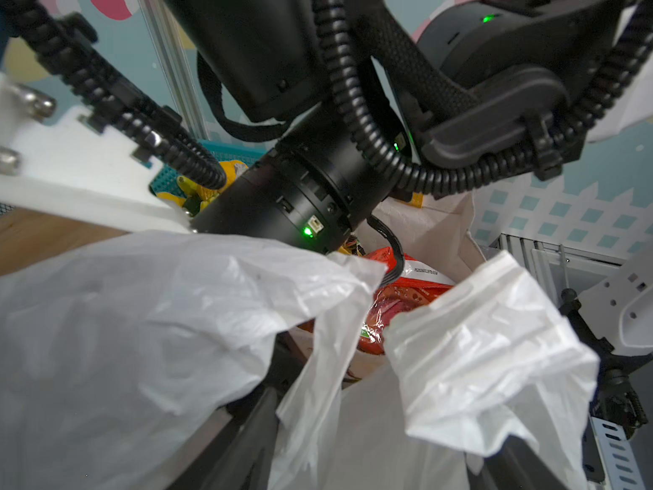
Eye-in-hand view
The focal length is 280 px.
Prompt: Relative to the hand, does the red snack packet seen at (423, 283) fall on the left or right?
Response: right

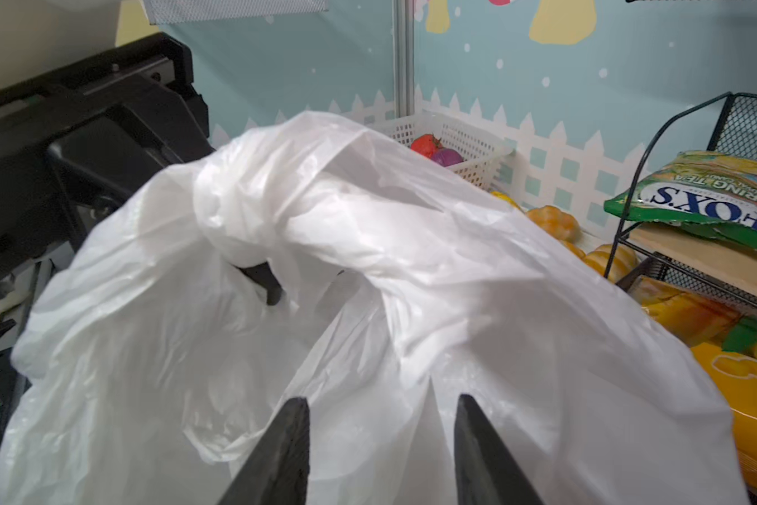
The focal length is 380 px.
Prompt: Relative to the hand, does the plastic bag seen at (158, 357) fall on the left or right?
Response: left

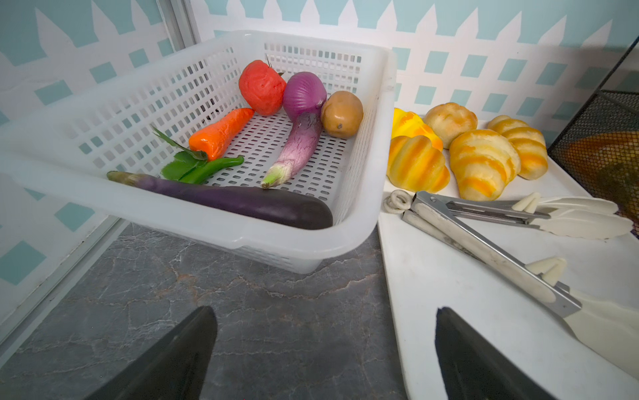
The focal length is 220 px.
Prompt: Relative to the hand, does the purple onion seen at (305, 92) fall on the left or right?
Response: left

